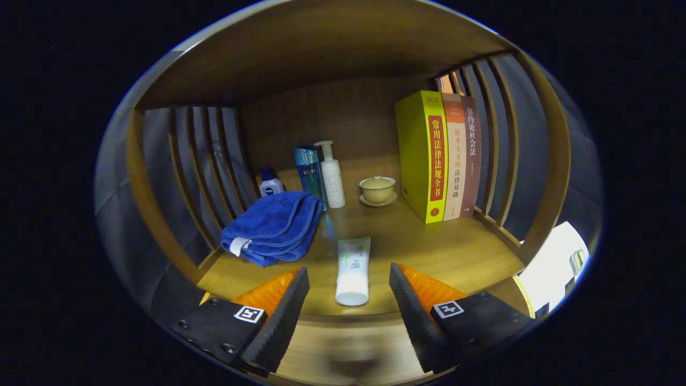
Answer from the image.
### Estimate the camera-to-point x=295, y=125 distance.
Roughly 409 millimeters

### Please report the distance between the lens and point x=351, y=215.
Roughly 403 millimeters

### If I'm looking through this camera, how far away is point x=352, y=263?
Roughly 206 millimeters

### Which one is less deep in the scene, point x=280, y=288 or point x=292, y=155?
Point x=280, y=288

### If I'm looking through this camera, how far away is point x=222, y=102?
Roughly 286 millimeters

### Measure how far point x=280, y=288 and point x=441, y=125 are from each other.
Roughly 330 millimeters

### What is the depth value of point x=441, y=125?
Roughly 241 millimeters

